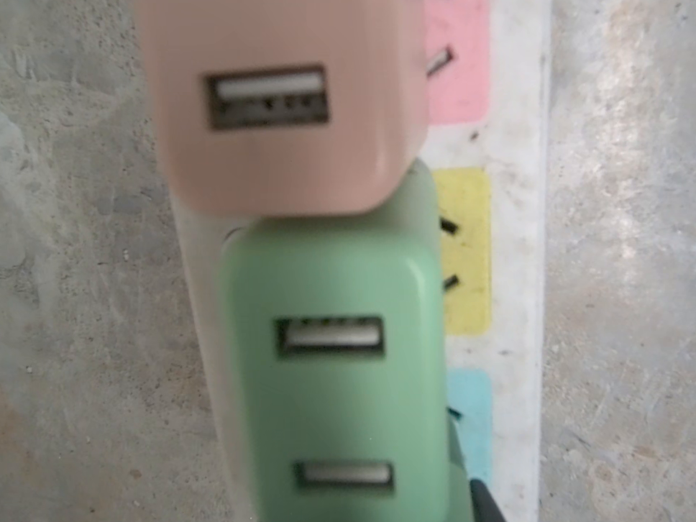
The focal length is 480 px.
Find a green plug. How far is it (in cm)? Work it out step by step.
Pixel: (328, 284)
Edges: (233, 362), (442, 353)
Apparent size = √((442 - 233)² + (362 - 353)²) = 209 px
Real size ≈ 2.4 cm
Distance from the camera = focal length · real size / apparent size = 480 · 2.4 / 209 = 5.5 cm
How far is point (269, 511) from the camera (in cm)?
6.1
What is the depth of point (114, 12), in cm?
12.0
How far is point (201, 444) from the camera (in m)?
0.156
